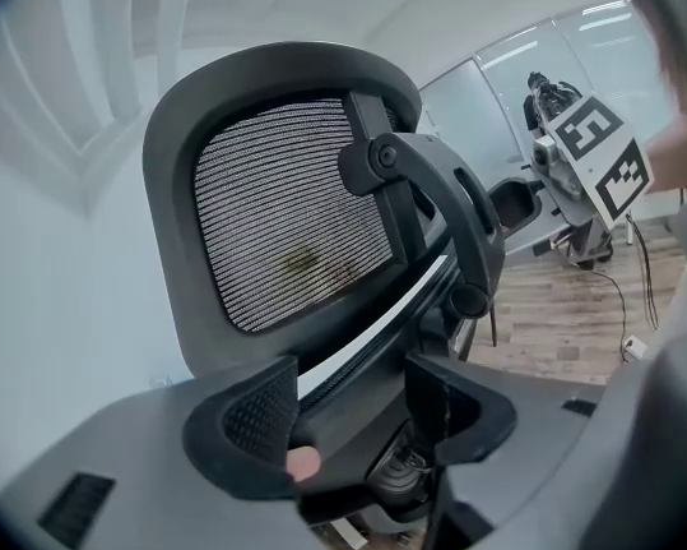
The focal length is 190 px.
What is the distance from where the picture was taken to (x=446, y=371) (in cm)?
6.6

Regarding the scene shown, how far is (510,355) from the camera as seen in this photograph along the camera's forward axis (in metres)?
0.874

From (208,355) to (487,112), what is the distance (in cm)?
276.4

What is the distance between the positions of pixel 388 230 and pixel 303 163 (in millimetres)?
67

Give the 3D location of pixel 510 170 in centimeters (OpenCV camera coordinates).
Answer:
(191.1, -114.6, 156.8)

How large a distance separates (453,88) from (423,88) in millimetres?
371

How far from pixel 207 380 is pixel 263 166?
0.106 metres

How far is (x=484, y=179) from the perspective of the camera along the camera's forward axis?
1.836 meters

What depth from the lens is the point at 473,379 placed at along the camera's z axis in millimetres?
55

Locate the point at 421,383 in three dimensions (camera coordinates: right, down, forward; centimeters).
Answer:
(3.4, 4.8, 7.6)

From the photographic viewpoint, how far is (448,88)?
145.9cm

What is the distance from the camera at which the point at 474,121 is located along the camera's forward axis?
1.525 metres

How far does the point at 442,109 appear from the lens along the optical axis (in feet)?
5.423

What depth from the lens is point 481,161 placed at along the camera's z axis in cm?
174.8

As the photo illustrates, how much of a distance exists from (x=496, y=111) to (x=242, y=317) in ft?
8.967

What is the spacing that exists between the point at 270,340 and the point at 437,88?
9.478 feet

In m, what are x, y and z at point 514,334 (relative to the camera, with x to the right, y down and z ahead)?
(1.064, 0.404, 0.957)

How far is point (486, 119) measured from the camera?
4.672ft
